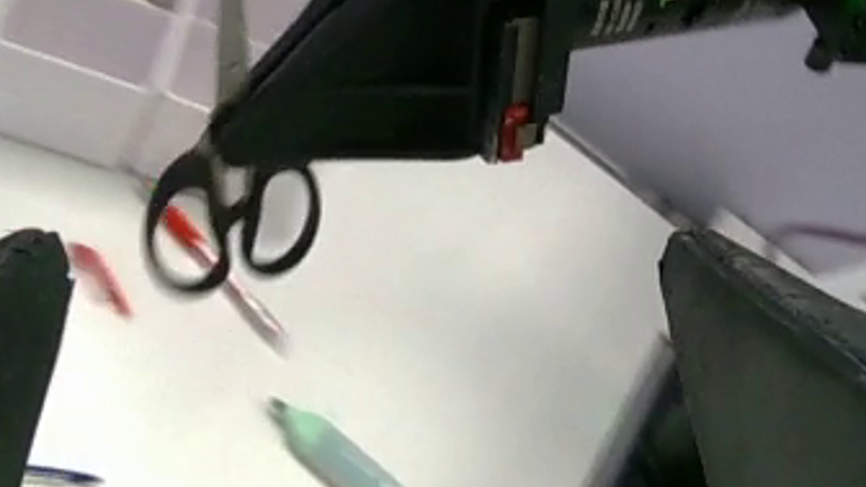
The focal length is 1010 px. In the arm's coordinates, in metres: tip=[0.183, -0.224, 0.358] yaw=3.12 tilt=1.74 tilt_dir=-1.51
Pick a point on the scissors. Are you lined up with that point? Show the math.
Scissors: at (230, 181)
Going straight down, the gripper lands: below the image
Gap right in the image ≈ -0.001 m
Gap up in the image ≈ 0.127 m
Image right, in the arm's axes = (cos(yaw), sin(yaw)) = (cos(3.12), sin(3.12)) = (-1.000, 0.022)
Image up, in the arm's axes = (-sin(yaw), cos(yaw)) = (-0.022, -1.000)
Move = gap right × image right + gap up × image up = -0.001 × (-1.000, 0.022) + 0.127 × (-0.022, -1.000) = (-0.002, -0.127) m
New position = tip + move = (0.183, -0.224) + (-0.002, -0.127) = (0.181, -0.351) m
Distance to move = √((-0.002)² + (-0.127)²) = 0.127 m
Lined up (within 0.02 m)? 0.127 ≥ 0.02, so no
